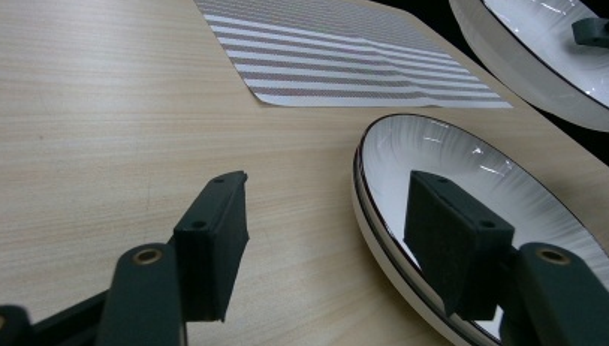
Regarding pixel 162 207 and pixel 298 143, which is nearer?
pixel 162 207

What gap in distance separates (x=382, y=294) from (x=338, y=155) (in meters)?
0.11

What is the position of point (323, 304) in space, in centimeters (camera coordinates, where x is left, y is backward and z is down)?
(-0.9, -15.5, 6.3)

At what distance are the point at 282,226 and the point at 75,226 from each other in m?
0.10

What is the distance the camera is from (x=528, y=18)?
281mm

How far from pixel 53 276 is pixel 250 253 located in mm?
79

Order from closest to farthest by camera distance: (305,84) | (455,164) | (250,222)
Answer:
(250,222) → (455,164) → (305,84)

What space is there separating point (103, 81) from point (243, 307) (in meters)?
0.17

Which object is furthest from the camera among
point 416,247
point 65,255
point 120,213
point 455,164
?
point 455,164

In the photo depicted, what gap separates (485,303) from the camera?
7.5 cm

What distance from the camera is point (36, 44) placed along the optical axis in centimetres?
20.1

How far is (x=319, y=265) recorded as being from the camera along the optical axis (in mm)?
169

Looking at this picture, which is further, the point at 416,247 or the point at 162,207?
the point at 162,207

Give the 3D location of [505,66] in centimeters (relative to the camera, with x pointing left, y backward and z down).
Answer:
(-12.5, -20.1, -6.6)

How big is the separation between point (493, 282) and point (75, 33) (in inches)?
11.05

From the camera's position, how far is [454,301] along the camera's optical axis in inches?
3.06

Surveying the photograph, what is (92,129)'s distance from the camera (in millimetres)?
173

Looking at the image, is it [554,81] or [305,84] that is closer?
[554,81]

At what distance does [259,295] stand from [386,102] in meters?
0.26

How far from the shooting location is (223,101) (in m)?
0.24

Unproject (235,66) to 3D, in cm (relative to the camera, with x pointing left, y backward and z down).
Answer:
(5.8, -27.5, -9.0)

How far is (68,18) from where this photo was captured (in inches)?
9.11

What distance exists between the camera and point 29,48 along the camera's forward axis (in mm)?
195
